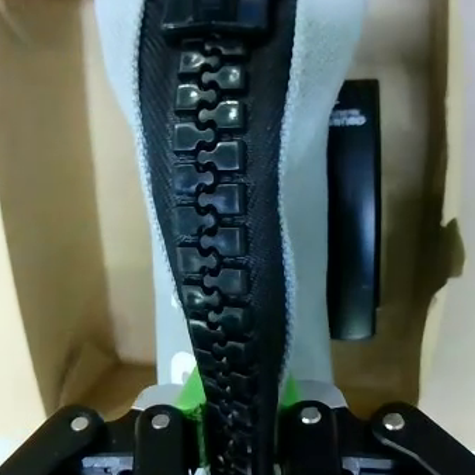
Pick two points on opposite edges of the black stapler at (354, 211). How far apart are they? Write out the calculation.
True size ≈ 11.2 cm
Endpoints: (354, 80), (354, 339)
Size in the image = 339 − 80 = 259 px
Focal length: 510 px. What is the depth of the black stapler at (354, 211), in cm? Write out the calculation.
Distance from the camera = focal length × true size / size in the image = 510 × 11.2 / 259 = 22.1 cm
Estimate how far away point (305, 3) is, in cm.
9.3
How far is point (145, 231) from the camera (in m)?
0.29
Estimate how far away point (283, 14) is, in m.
0.09
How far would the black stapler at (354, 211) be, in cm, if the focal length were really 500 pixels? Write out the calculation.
Distance from the camera = focal length × true size / size in the image = 500 × 11.2 / 259 = 21.6 cm
